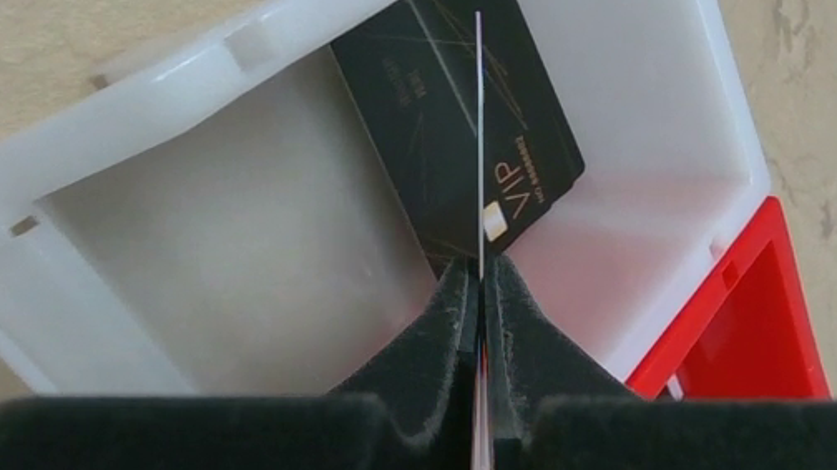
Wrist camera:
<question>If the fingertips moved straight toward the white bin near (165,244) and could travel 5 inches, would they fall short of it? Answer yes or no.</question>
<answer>No.</answer>
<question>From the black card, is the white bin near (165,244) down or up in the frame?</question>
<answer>down</answer>
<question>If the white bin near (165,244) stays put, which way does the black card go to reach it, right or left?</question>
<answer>left</answer>
